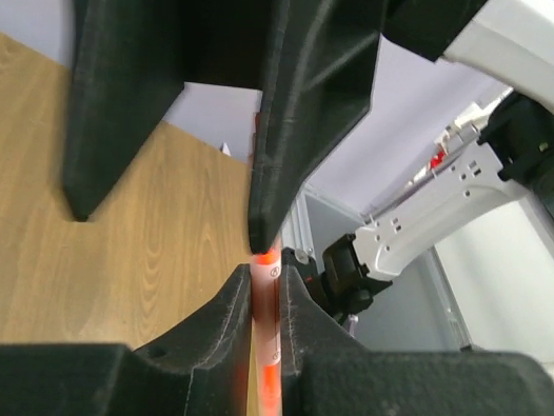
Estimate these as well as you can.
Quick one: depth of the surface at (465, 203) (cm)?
approximately 42.9 cm

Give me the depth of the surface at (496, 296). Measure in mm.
approximately 1910 mm

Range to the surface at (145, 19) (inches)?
approximately 4.4 in

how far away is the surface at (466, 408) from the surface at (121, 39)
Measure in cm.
approximately 10.5 cm

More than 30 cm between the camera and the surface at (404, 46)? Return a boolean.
false

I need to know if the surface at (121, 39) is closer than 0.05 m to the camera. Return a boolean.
false

